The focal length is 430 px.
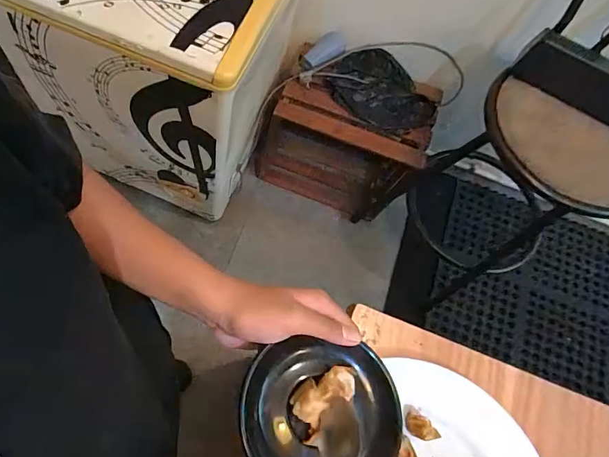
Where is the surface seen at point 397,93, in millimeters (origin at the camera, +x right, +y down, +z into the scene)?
(252, -387, 1275)

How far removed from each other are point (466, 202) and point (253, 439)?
1.457 m

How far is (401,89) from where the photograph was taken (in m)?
1.278

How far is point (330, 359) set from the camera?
1.294 ft

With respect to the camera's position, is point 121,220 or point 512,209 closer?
point 121,220

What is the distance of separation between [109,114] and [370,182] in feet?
3.130

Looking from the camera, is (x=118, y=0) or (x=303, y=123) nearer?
(x=118, y=0)

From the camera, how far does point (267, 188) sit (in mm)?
1564

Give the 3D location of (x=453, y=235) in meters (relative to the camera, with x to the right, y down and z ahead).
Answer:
(0.496, 0.018, 1.617)

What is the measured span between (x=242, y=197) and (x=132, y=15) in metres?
0.825

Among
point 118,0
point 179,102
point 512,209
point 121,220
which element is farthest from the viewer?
point 512,209

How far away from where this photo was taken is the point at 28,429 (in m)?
0.203

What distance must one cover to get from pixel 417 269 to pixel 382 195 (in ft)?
0.928

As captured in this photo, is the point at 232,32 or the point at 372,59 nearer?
the point at 232,32

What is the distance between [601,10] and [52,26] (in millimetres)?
1178

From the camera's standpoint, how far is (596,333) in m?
1.640

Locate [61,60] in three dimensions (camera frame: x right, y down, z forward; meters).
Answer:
(-0.575, -0.399, 0.913)

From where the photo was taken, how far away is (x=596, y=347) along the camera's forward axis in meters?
1.632

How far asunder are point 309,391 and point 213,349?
1043 millimetres

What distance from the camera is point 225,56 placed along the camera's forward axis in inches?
30.29

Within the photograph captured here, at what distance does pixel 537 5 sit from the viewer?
108.1 cm

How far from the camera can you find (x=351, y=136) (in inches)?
48.93

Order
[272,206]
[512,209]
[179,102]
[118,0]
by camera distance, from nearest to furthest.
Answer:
[118,0], [179,102], [272,206], [512,209]
